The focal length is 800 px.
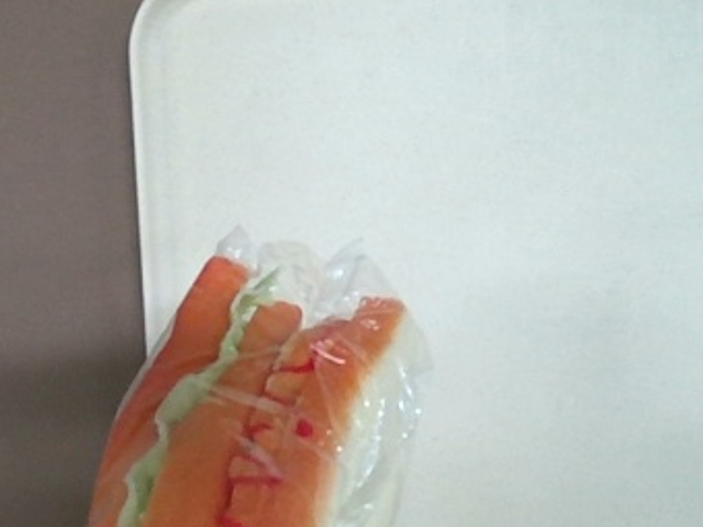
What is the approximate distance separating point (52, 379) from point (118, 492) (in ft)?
0.724

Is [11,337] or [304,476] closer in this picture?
[304,476]

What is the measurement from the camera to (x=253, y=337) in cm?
14.6

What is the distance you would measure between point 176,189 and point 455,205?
0.370 feet

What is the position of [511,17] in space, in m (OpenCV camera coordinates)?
(0.062, -0.095, 0.328)

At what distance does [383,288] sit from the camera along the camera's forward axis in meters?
0.328

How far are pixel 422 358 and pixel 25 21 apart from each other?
21.0 cm

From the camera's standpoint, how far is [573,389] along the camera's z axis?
13.27 inches

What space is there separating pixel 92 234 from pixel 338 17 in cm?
13.1

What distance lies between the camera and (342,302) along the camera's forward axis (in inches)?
6.26

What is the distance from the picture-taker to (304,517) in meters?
0.117

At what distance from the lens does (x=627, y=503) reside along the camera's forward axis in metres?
0.340

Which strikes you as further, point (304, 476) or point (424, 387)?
point (424, 387)

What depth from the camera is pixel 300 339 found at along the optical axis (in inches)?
5.69

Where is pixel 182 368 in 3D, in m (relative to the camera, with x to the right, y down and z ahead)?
(-0.031, 0.019, 0.142)

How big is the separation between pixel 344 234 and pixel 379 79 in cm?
6.2

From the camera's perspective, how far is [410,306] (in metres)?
0.330

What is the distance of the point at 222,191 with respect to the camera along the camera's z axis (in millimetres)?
324

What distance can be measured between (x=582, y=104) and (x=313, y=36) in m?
0.110

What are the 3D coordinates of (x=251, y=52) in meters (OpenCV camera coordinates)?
(-0.040, -0.083, 0.322)
